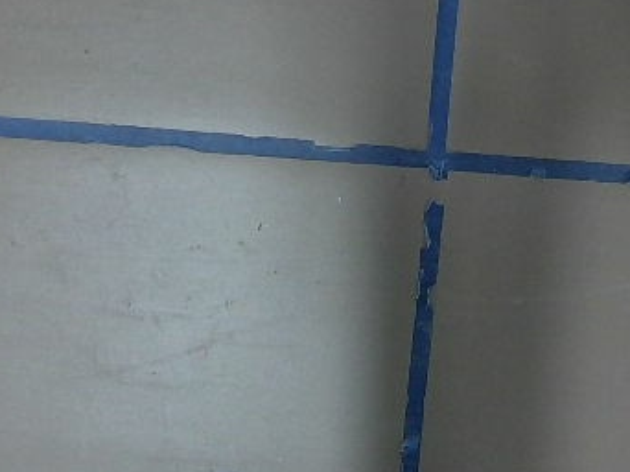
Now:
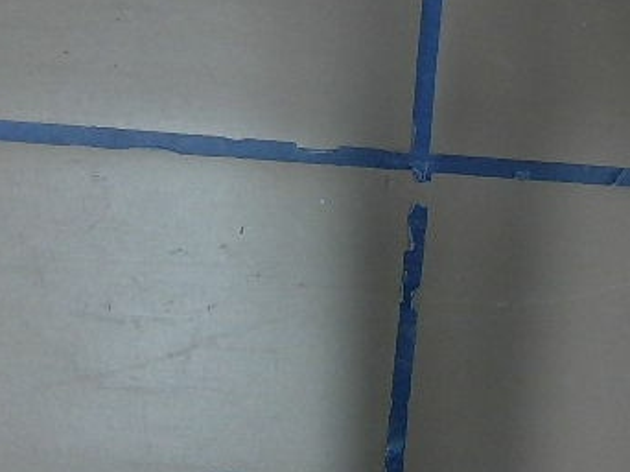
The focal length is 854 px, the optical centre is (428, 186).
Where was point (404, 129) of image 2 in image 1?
[420, 128]
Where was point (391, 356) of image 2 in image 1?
[407, 353]
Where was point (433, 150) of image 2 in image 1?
[449, 148]
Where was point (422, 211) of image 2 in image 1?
[438, 208]
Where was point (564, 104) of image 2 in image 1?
[580, 102]
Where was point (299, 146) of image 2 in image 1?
[316, 144]
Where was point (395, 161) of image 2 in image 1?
[411, 159]
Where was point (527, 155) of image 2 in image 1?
[543, 153]
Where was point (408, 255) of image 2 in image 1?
[424, 252]
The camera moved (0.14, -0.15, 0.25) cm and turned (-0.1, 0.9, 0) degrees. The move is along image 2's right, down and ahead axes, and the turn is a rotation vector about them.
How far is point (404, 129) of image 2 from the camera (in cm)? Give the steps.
In image 1: (420, 128)
Lens distortion: small
With the camera's turn undone = (420, 128) rotated by (0.1, -0.9, 0) degrees = (407, 126)
Shift in x = 407 - 404 = 3 px, too small to triangulate
Estimated depth ≈ 42.9 cm
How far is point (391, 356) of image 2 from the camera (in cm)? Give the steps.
In image 1: (407, 353)
Lens distortion: small
With the camera's turn undone = (407, 353) rotated by (0.1, -0.9, 0) degrees = (394, 352)
Shift in y = 352 - 356 = -4 px, too small to triangulate
Estimated depth ≈ 45.1 cm
